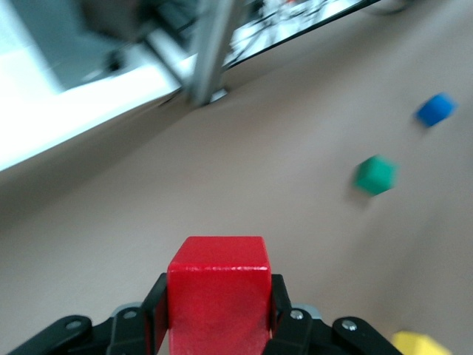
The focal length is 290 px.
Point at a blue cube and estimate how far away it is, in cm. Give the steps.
Location: (440, 106)
Edges: (429, 100), (443, 119)
Size in pixels = √((443 − 429)² + (119 − 100)²) = 24 px
Physical size ≈ 5.5 cm
Distance from the camera = focal length × physical size / size in pixels = 290 × 5.5 / 24 = 66.5 cm
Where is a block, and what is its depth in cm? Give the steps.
Location: (219, 275)
Edges: (168, 295), (270, 295)
Size in pixels = 270 − 168 = 102 px
Physical size ≈ 4.8 cm
Distance from the camera = focal length × physical size / size in pixels = 290 × 4.8 / 102 = 13.6 cm
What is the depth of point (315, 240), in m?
0.475
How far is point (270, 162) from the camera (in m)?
0.506
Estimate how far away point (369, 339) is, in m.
0.098
